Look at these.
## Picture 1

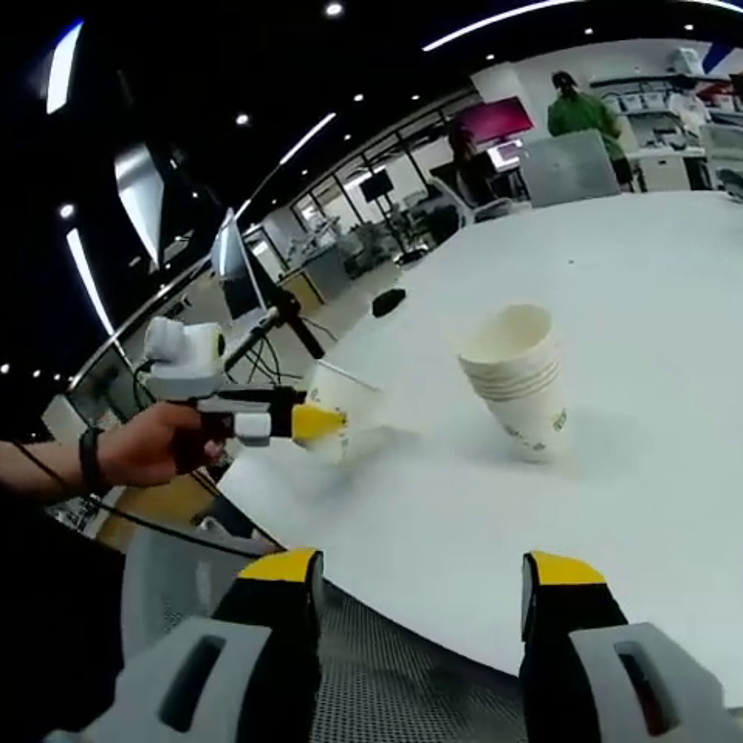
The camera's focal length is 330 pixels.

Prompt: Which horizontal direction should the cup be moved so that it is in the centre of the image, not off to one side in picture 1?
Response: left

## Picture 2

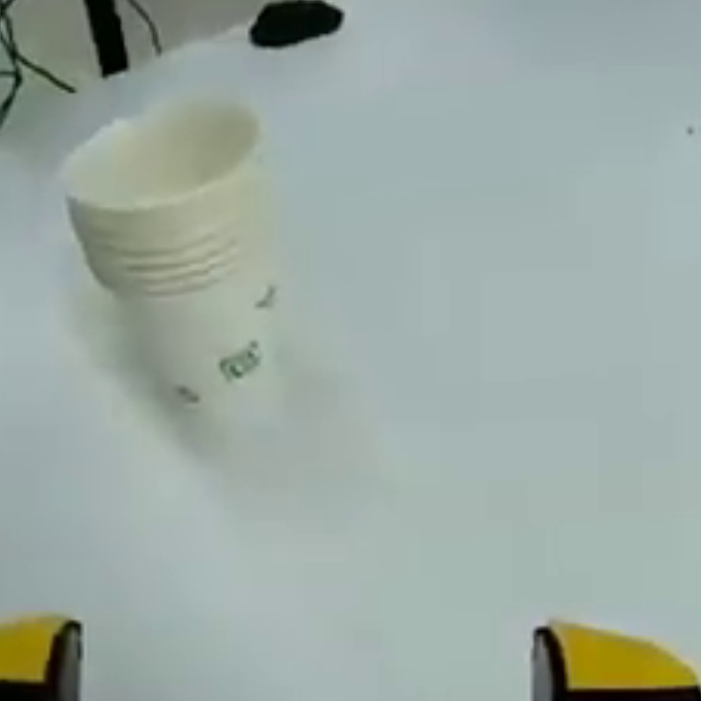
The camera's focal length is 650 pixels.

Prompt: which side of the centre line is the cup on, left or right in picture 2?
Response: left

